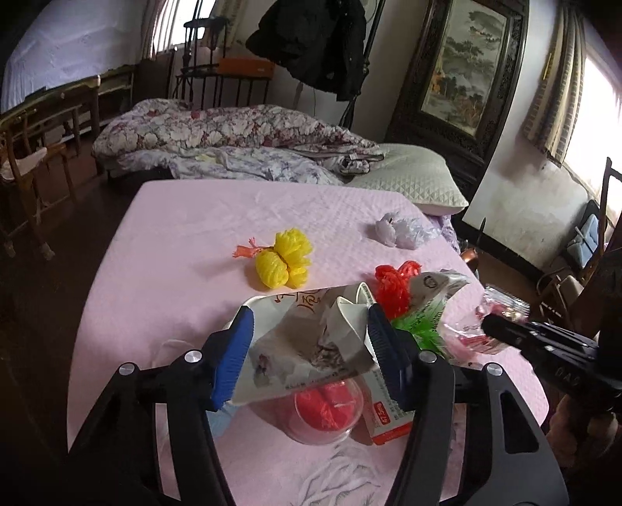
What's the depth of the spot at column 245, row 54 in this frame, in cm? approx. 132 cm
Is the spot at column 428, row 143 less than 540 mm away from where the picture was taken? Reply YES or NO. NO
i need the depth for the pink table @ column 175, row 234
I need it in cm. approx. 24 cm
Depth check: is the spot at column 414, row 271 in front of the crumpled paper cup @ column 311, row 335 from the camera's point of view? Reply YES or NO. NO
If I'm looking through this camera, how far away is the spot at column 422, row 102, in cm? approx. 98 cm
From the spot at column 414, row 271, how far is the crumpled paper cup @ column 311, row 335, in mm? approx. 149 mm
